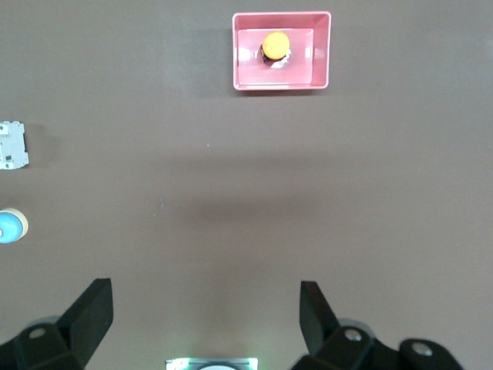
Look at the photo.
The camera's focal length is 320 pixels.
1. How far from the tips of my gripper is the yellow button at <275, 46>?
388 millimeters
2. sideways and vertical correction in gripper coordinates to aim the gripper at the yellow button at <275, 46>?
78 millimeters right and 205 millimeters up
